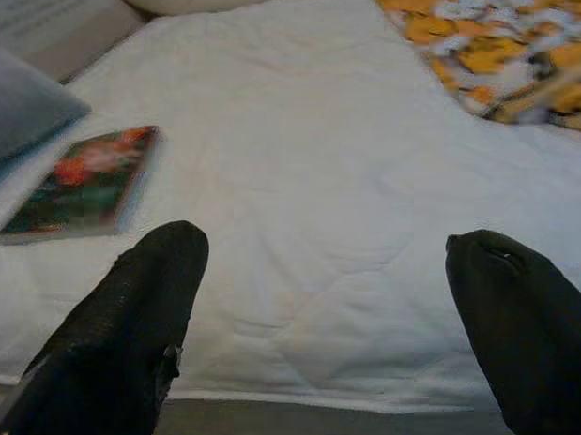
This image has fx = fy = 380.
How far away from the viewer does point (22, 106) sit? Give it in cm. Answer in a sentence. Its depth is about 56.6 cm.
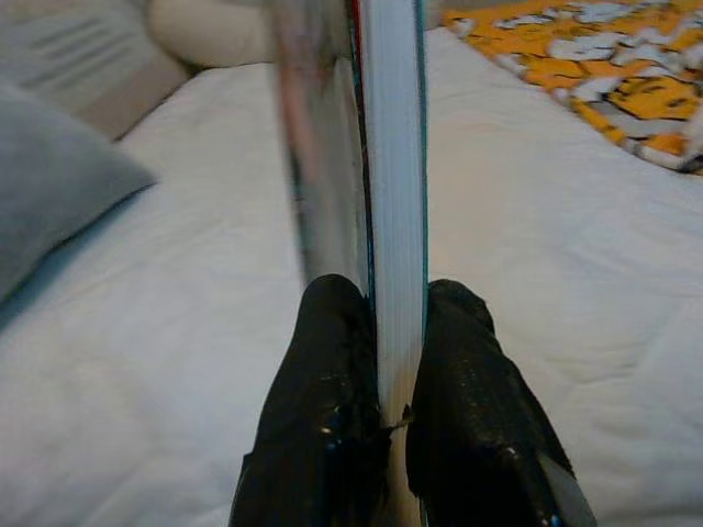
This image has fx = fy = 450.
How far away from the viewer does point (31, 320) sit? Give it in cm. Answer in a sentence. Its depth is about 41.4 cm.
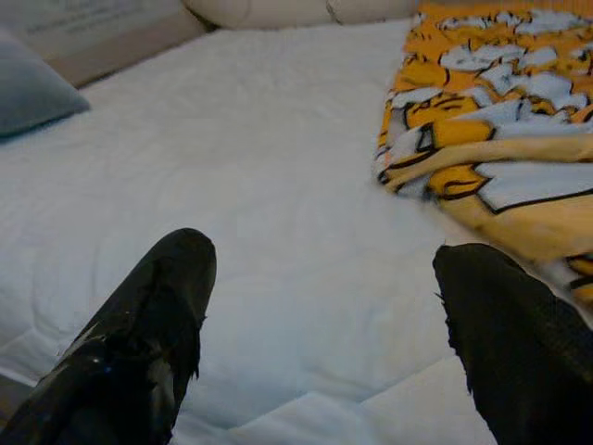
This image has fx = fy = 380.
How far away from the viewer does point (31, 200) sit? Give it in cm. Answer in a sentence. Its depth is about 47.0 cm.
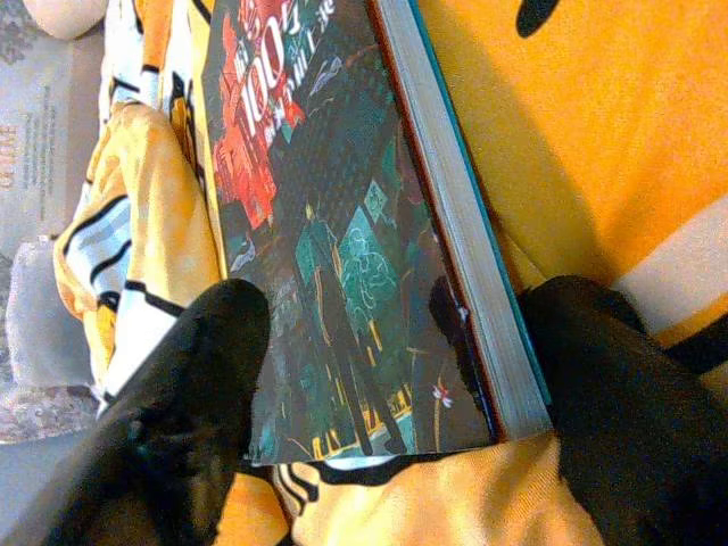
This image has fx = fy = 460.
How far away from the viewer does point (666, 118) sit? Give it in cm. Answer in a sentence. Its depth is about 7.6 cm.
